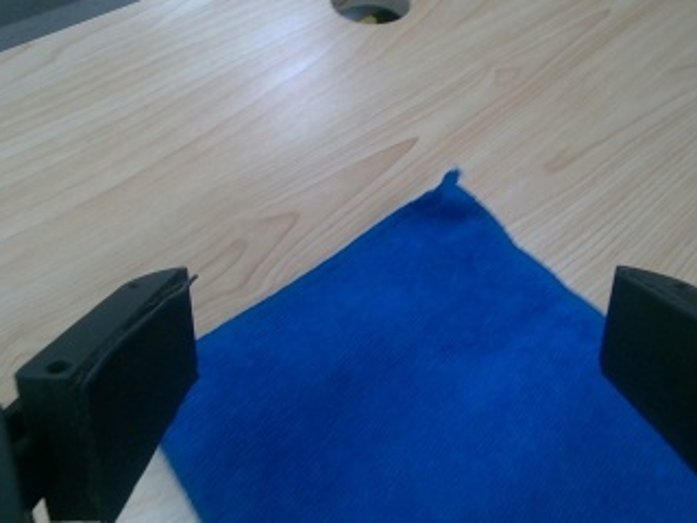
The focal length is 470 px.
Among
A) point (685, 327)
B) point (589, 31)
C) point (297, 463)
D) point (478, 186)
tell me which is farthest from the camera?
point (589, 31)

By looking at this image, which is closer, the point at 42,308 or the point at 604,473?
the point at 604,473

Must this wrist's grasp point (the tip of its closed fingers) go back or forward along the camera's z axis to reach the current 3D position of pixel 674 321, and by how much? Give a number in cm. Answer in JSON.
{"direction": "back", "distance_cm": 3.4}

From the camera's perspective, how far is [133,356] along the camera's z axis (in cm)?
7.0

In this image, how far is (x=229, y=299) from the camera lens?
0.181 meters

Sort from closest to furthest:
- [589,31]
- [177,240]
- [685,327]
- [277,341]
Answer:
1. [685,327]
2. [277,341]
3. [177,240]
4. [589,31]

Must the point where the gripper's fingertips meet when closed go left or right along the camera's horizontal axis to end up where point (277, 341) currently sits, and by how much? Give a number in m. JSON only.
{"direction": "left", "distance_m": 0.035}

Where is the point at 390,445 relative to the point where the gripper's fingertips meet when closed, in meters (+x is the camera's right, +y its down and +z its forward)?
(0.004, 0.052, 0.039)

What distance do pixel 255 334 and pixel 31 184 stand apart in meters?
0.128

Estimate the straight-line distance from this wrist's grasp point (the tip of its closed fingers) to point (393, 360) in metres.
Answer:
0.061

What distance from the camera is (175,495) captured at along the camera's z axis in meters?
0.145

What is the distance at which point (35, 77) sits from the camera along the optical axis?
0.244 metres

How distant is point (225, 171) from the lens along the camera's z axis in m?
0.214

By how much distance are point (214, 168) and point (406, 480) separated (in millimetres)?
152

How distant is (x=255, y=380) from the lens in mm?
163

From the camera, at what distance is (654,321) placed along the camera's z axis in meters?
0.084

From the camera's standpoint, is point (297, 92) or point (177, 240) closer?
point (177, 240)

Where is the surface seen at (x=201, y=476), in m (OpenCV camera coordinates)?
(-0.046, 0.067, 0.147)

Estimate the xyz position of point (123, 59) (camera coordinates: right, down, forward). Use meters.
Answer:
(-0.122, -0.109, 0.253)

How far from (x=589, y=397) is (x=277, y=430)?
10.7 cm

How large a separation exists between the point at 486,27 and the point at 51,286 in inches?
10.51

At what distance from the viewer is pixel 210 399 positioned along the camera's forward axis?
0.159 metres

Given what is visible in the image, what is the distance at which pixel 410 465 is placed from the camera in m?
0.150

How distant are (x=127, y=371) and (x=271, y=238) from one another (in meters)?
0.130

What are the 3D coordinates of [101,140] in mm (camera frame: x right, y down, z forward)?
(-117, -57, 222)

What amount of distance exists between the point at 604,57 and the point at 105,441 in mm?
308

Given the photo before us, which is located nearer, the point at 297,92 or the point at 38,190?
the point at 38,190
